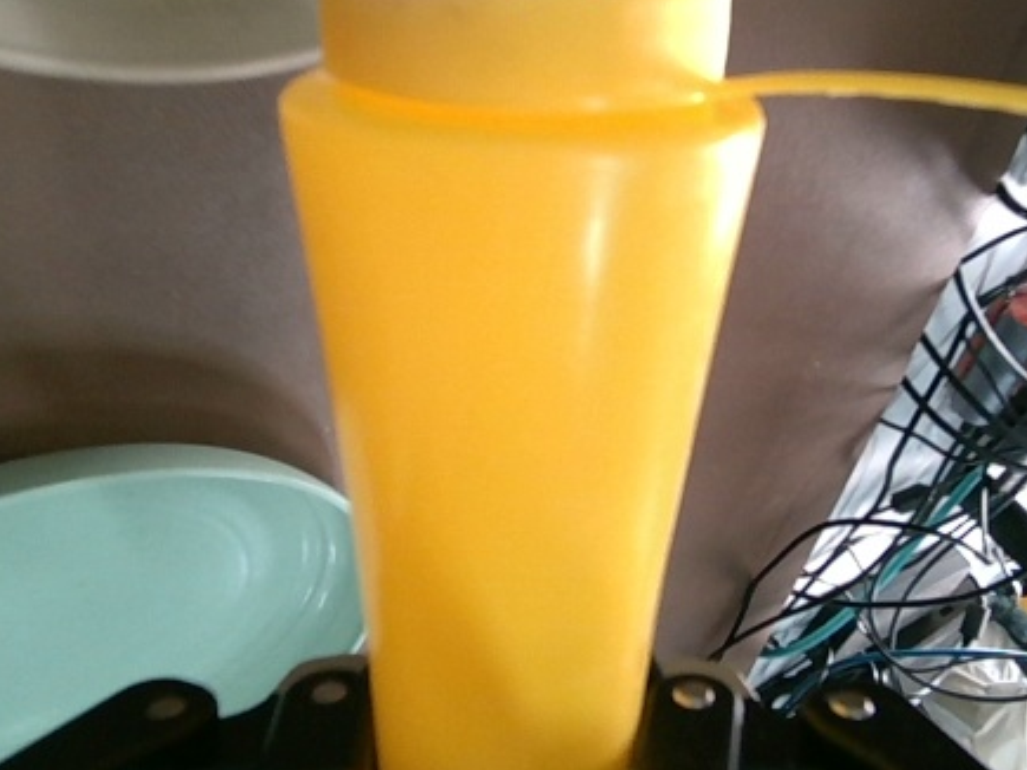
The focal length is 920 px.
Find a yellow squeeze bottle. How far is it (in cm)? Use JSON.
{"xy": [520, 149], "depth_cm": 7.3}
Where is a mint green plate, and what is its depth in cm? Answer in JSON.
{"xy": [5, 594], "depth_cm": 25.5}
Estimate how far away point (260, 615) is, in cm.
32.5
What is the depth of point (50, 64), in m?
0.15
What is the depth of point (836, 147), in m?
0.35
